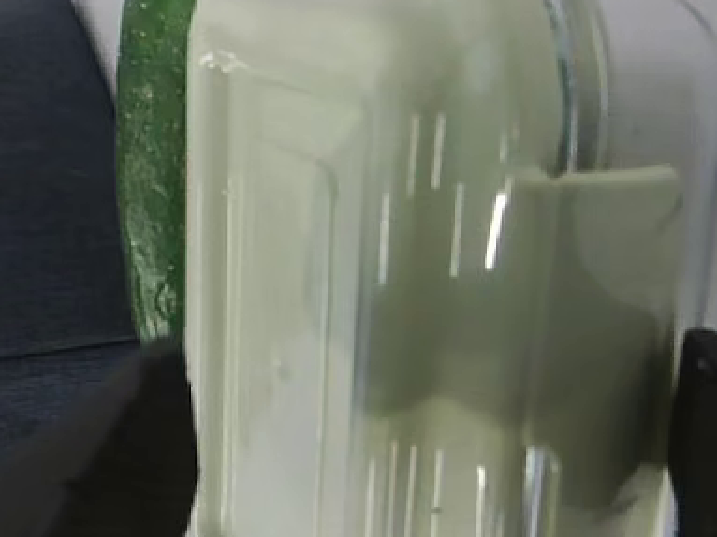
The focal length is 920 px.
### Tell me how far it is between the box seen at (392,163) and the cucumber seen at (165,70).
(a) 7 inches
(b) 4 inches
(a) 7 inches

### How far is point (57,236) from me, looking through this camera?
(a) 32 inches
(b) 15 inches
(b) 15 inches

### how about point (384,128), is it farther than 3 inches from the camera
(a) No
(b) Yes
(b) Yes

